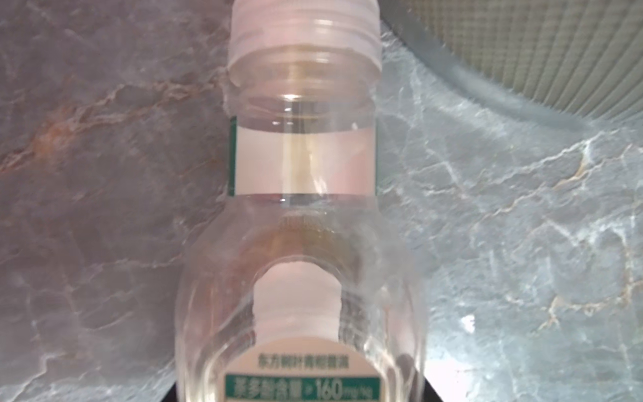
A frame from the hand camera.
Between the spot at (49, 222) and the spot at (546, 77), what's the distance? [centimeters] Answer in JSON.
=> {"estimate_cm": 16.5}
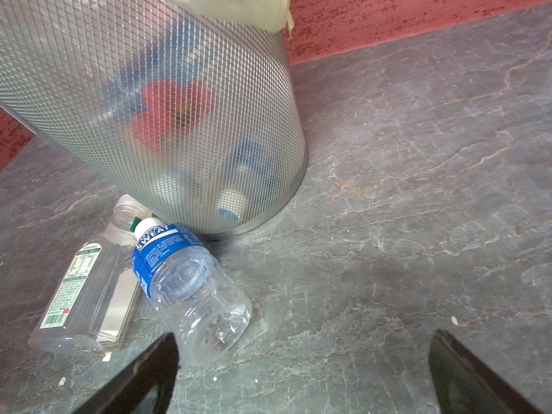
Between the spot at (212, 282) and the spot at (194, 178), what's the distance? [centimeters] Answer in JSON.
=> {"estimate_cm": 8.8}
